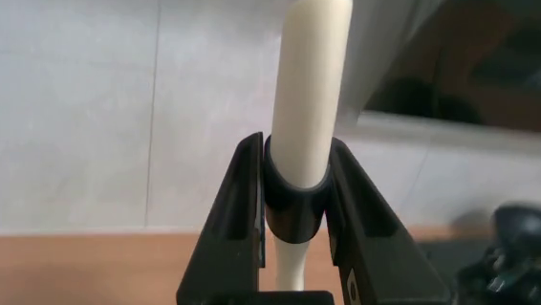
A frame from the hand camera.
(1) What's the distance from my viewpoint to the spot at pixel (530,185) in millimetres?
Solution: about 1162mm
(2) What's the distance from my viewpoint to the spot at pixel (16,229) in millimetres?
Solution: about 671mm
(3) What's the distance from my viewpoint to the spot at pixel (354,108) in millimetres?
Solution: about 804mm
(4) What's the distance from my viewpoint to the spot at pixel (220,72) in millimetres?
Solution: about 670mm
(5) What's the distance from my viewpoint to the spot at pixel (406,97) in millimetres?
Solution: about 646mm
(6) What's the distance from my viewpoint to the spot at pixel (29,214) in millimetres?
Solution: about 685mm
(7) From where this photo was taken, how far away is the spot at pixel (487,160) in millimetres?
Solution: about 1037mm
